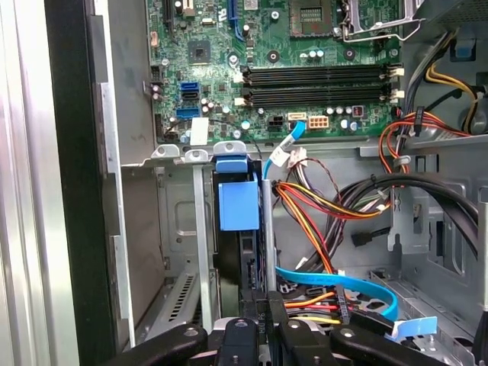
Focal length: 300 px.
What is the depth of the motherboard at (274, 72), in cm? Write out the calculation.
Actual span ≈ 23.2 cm
Edges: (151, 72), (395, 72)
Apparent span = 395 − 151 = 244 px
Depth = focal length × actual span / apparent span = 300 × 23.2 / 244 = 28.5 cm
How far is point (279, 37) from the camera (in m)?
0.29
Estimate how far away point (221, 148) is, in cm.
15.9
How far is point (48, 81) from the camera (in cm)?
31.0
